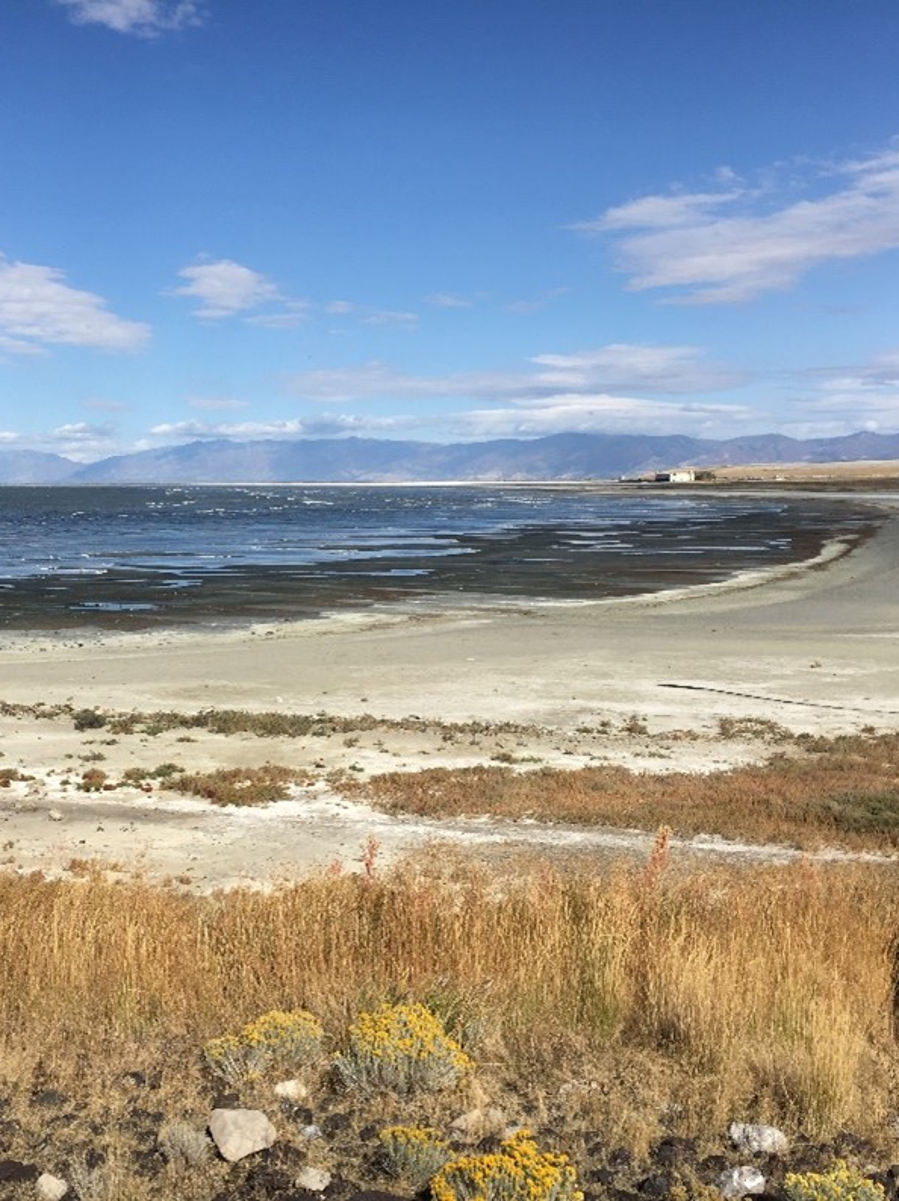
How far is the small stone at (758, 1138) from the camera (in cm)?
573.8
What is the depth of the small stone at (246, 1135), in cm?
573.4
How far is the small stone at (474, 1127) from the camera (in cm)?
596.5
